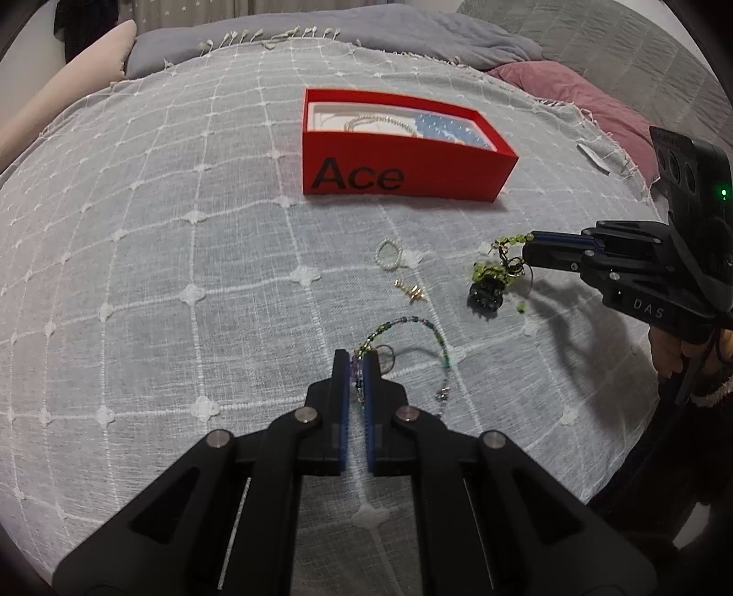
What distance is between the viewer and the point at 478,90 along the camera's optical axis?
0.432 meters

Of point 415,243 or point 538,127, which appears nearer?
point 415,243

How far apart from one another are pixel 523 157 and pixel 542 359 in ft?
0.981

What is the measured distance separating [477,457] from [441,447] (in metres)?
0.012

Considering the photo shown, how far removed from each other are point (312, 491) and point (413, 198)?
21.8 cm

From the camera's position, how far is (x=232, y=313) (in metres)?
0.152

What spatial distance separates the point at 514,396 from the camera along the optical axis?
0.142 metres

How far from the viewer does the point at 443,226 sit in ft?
0.687

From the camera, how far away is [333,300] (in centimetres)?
16.4

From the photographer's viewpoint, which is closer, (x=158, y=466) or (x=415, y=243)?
(x=158, y=466)

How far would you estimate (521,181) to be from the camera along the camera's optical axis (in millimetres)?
271

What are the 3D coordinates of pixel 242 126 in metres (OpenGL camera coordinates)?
(-0.126, 0.183, -0.261)

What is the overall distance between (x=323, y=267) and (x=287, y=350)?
0.188 feet

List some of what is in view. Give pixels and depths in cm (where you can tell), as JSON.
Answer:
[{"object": "white grid bedspread", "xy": [161, 275], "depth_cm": 15.6}, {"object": "gold earring", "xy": [410, 291], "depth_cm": 17.4}, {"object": "small pearl ring", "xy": [387, 254]}, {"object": "thin green-and-purple beaded bracelet", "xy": [438, 341]}]

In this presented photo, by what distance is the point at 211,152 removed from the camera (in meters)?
0.232

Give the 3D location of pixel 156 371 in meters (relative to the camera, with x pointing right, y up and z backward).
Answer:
(-0.112, -0.047, -0.127)

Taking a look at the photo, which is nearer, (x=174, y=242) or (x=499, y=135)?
(x=174, y=242)

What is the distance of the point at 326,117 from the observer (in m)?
0.214
